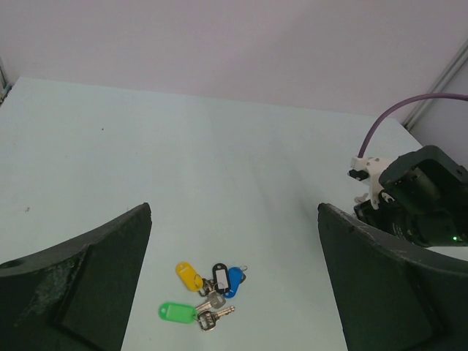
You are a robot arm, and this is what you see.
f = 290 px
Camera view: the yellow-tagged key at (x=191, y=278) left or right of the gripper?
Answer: Left.
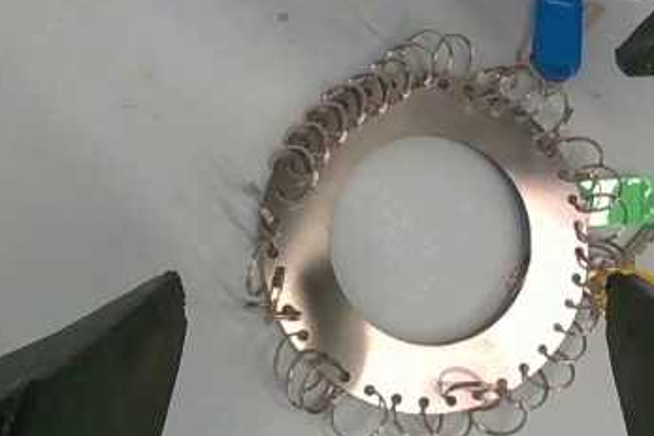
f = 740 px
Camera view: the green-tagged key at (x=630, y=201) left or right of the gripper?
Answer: Right.
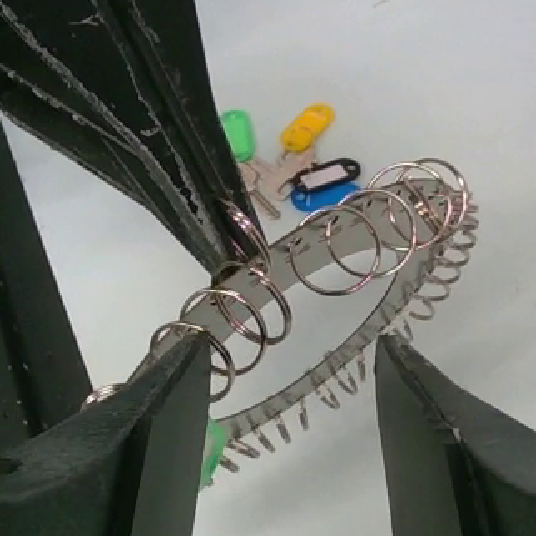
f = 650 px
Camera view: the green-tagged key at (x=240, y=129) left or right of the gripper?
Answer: Left.
